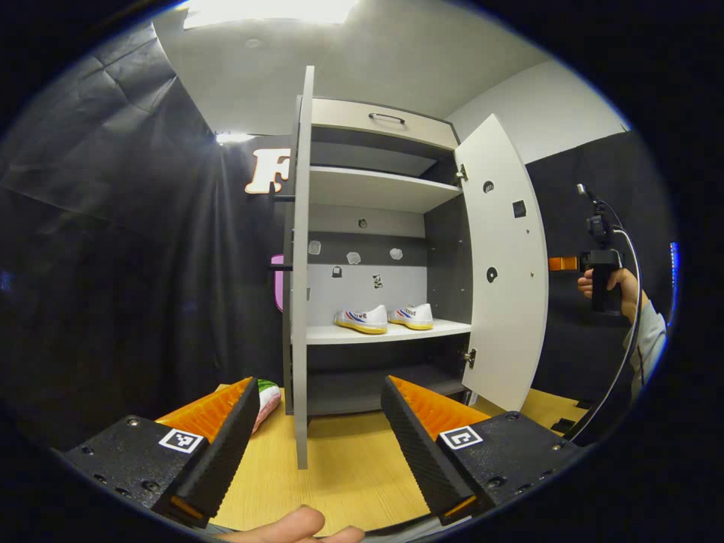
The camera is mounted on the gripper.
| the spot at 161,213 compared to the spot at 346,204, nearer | spot at 161,213 |
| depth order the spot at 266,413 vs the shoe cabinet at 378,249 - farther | shoe cabinet at 378,249 |
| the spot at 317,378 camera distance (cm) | 62 |
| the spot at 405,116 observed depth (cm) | 62 |
